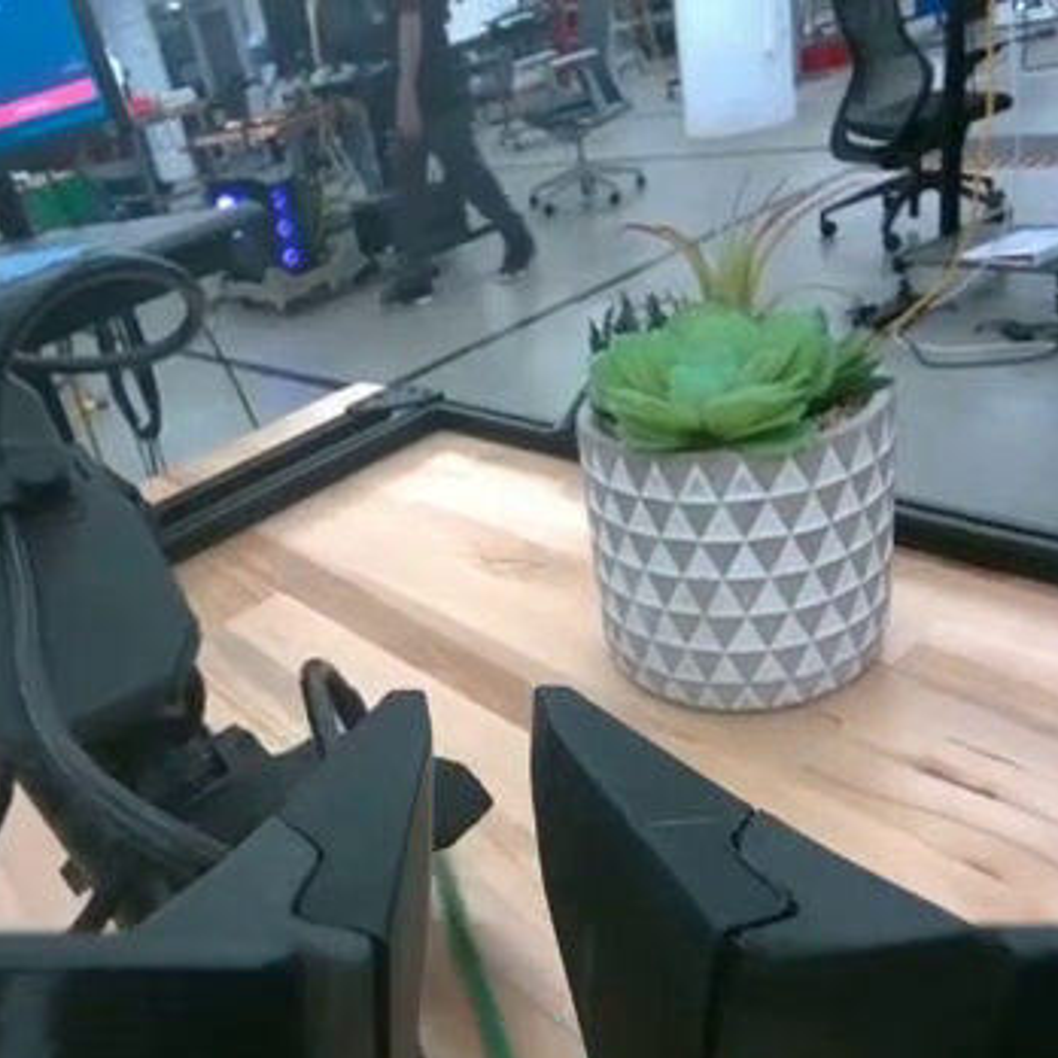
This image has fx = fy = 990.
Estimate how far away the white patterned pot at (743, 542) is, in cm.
41.1
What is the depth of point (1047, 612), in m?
0.456
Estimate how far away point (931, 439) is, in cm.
240.1
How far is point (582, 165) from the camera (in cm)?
553.1
